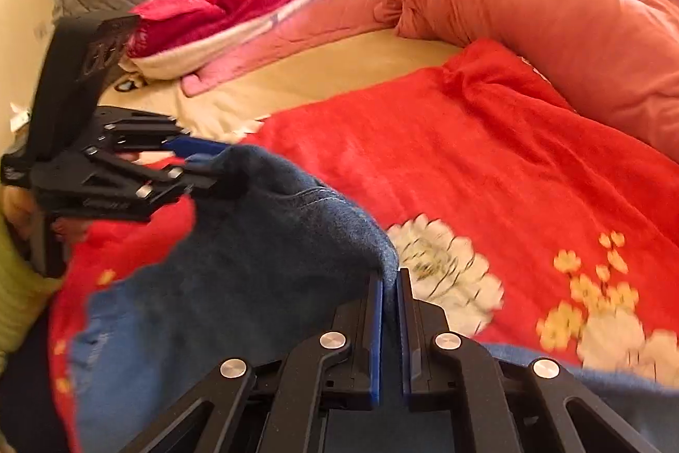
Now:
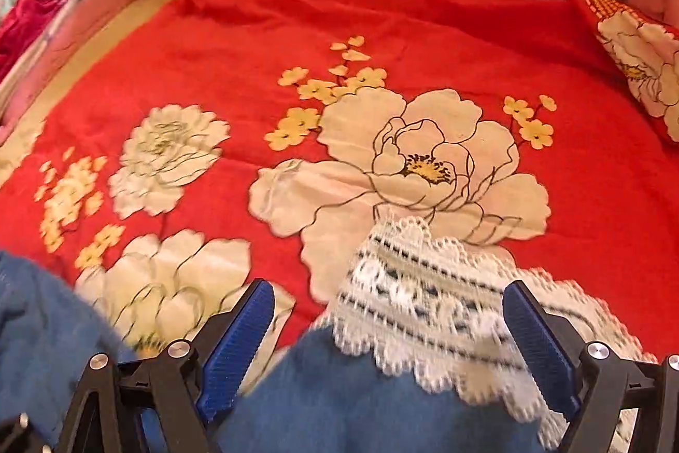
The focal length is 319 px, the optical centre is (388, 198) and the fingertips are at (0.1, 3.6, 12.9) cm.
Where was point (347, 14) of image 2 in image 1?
[616, 204]
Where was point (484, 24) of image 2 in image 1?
out of view
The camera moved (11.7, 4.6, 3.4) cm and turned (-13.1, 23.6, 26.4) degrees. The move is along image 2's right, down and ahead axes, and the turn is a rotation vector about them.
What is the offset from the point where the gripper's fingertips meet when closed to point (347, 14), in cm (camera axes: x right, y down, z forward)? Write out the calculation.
Same point in image 1: (616, 204)
Lens distortion: too large to triangulate
Depth by eye ≈ 27.7 cm
Right of the camera ≈ -4.0 cm
Down from the camera ≈ -18.3 cm
From the fingertips = (right, down, depth) − fingertips = (-4.0, -18.3, 27.7) − (0.1, 3.6, 12.9) = (-4.1, -21.9, 14.8) cm
Between the fingers? no
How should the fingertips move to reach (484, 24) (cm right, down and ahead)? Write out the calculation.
Same point in image 1: out of view, so can't triangulate
Depth by eye ≈ 25.9 cm
Right of the camera ≈ 9.1 cm
Down from the camera ≈ -16.4 cm
From the fingertips = (right, down, depth) − fingertips = (9.1, -16.4, 25.9) − (0.1, 3.6, 12.9) = (9.0, -20.0, 13.0) cm
Between the fingers? no
